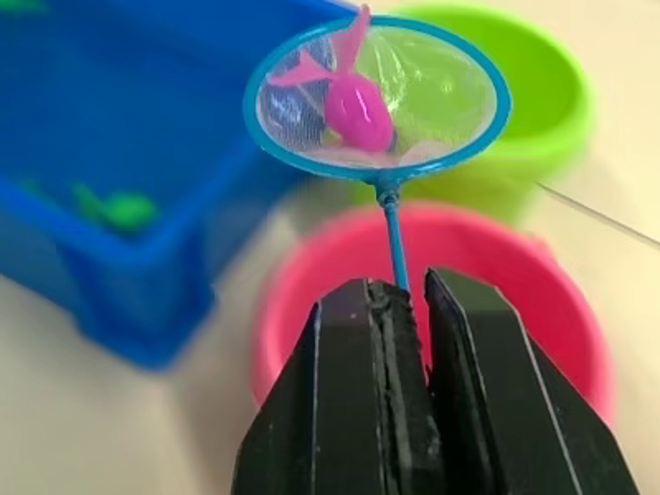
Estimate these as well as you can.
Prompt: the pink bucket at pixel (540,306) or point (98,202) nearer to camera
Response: the pink bucket at pixel (540,306)

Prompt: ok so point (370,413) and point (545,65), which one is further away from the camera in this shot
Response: point (545,65)

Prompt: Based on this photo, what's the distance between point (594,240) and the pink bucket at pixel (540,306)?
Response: 12.5 cm

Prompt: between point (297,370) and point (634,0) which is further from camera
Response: point (634,0)

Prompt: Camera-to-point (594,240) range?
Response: 35.0 cm

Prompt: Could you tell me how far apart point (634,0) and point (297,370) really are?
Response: 56.6 cm

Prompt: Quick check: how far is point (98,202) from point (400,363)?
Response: 29.1 cm

